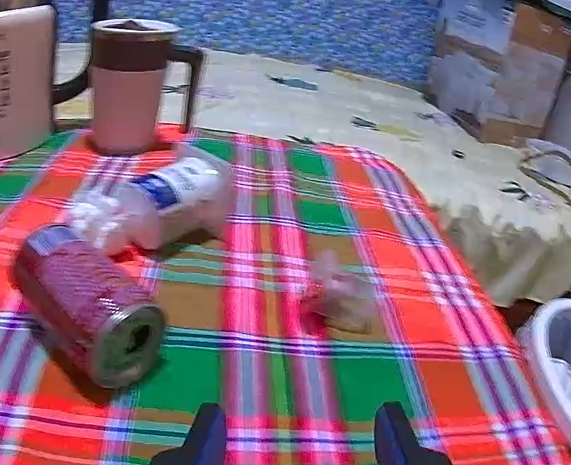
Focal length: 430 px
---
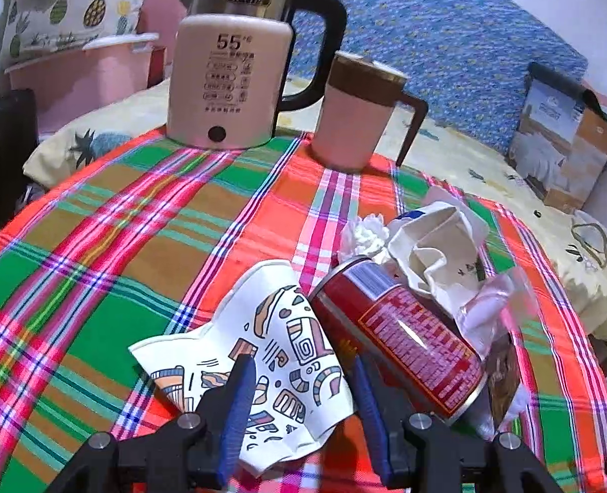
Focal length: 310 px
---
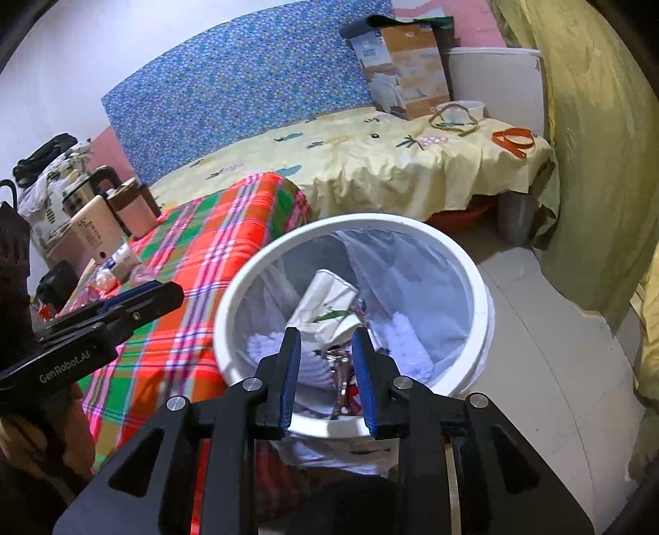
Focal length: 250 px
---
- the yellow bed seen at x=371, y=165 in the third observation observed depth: 62.6 centimetres.
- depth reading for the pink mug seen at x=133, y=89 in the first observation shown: 40.0 centimetres.
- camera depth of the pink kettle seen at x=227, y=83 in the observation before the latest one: 29.3 centimetres.
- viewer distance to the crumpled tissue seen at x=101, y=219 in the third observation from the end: 26.4 centimetres.
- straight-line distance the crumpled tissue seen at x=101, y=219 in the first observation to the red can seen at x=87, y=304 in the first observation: 10.2 centimetres.
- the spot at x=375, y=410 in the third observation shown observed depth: 7.2 centimetres.
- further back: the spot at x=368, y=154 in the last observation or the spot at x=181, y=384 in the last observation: The spot at x=368, y=154 in the last observation.
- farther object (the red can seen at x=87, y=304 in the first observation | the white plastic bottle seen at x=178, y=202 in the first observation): The white plastic bottle.
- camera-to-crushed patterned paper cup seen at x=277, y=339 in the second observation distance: 12.5 centimetres.
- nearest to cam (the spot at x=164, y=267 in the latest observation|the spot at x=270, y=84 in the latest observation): The spot at x=164, y=267 in the latest observation.
